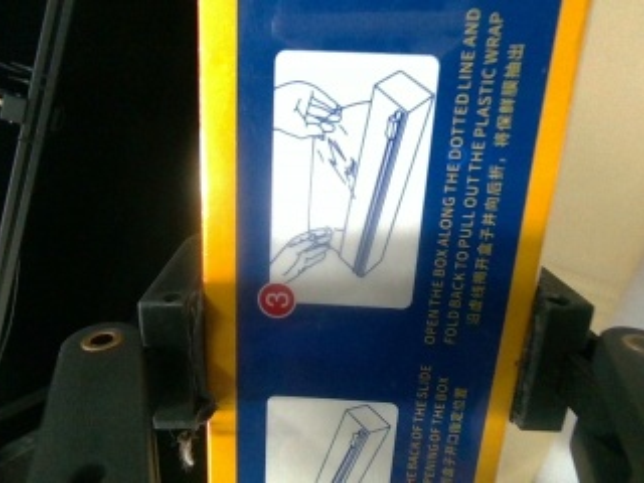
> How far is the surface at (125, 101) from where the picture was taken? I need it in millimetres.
856 millimetres
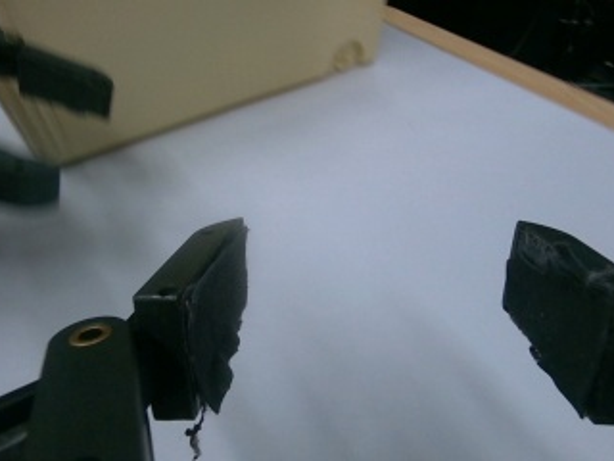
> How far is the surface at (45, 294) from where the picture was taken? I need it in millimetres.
243 millimetres
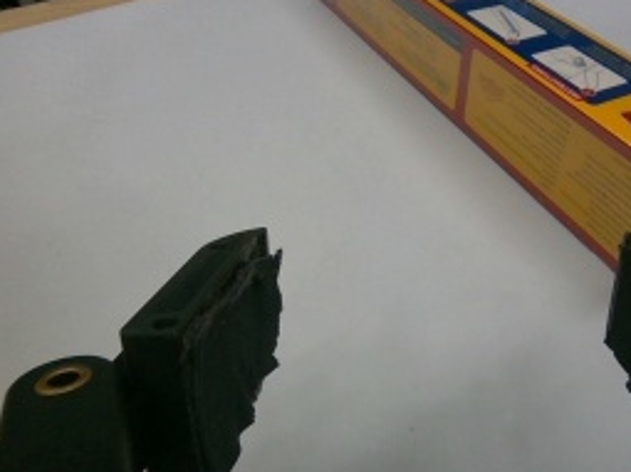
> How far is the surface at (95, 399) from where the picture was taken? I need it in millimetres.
67 millimetres
